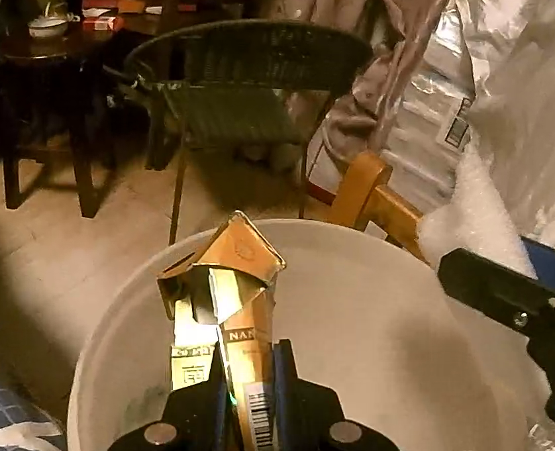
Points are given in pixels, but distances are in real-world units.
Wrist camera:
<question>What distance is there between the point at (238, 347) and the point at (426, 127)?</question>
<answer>approximately 697 millimetres</answer>
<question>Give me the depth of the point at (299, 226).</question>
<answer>approximately 255 millimetres</answer>
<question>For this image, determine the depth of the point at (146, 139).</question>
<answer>approximately 1270 millimetres</answer>
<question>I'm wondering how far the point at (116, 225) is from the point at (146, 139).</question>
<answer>approximately 413 millimetres</answer>
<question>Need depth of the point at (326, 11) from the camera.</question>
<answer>approximately 929 millimetres</answer>
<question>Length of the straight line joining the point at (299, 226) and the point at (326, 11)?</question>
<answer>approximately 873 millimetres</answer>
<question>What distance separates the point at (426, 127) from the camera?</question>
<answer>approximately 704 millimetres</answer>
